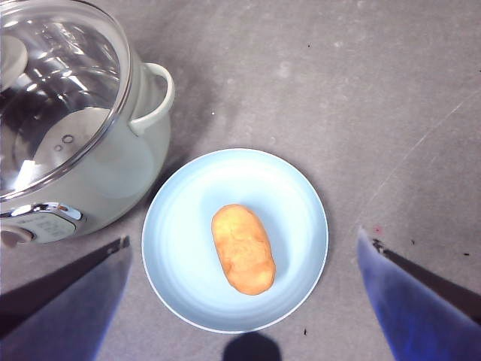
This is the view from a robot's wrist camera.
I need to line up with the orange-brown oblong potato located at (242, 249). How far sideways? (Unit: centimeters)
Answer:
left: 0.3
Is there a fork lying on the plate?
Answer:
No, there is no fork on the plate.
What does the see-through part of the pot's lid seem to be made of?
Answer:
It seems to be made of clear glass.
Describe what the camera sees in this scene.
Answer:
A light-blue round plate sits on a dark grey surface with an oblong orange-brown food item on it. To the upper left is a pale cooking pot with a clear lid and a control panel on its front. Dark, blurry parts of the gripper show at the lower edges of the view.
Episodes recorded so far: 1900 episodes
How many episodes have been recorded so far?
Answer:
1900 episodes
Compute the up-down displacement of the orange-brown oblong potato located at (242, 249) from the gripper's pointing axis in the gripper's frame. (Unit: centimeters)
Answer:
down: 10.5
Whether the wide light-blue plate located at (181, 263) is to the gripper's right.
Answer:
No.
